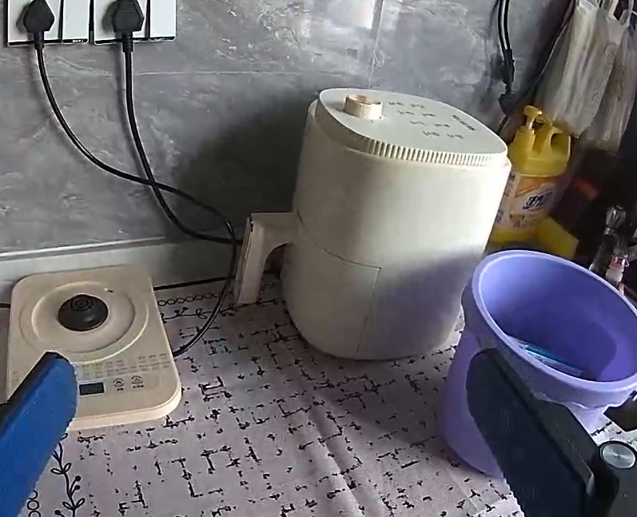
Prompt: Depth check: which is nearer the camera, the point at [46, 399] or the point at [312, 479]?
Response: The point at [46, 399]

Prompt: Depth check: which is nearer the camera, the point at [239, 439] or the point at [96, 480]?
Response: The point at [96, 480]

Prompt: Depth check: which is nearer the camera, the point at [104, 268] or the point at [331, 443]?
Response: The point at [331, 443]

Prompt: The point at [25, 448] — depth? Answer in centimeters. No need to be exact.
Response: 8 cm

